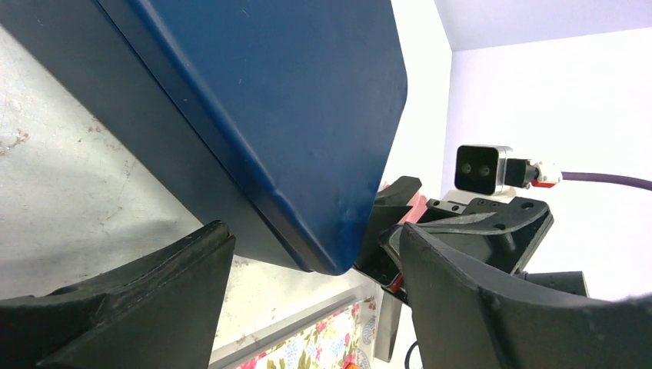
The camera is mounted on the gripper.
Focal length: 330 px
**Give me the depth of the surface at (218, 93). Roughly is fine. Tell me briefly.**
Maybe 10 centimeters.

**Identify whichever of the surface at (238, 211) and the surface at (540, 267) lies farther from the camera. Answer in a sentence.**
I'd go with the surface at (540, 267).

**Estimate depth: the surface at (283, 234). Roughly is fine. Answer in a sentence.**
The depth is 15 centimeters.

